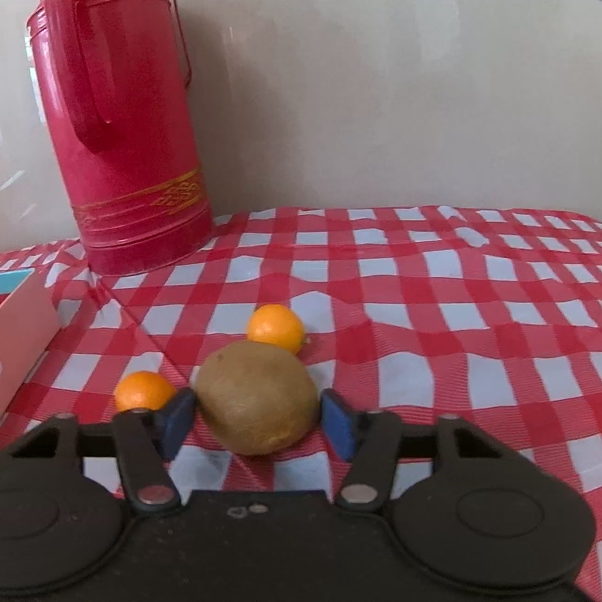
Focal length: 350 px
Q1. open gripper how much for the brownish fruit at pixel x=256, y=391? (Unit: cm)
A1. 5.0 cm

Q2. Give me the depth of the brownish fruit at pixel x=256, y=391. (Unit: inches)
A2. 5.6 in

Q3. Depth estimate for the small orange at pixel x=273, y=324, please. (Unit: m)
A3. 0.197 m

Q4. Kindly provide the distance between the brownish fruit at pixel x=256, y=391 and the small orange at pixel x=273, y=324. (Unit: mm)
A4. 62 mm

